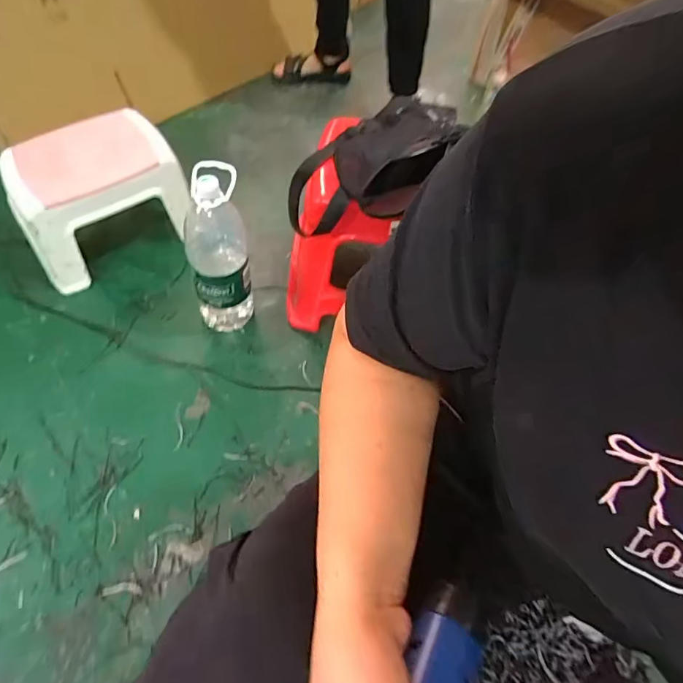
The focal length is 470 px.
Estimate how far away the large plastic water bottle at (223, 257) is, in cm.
79.7
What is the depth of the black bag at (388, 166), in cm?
69.7
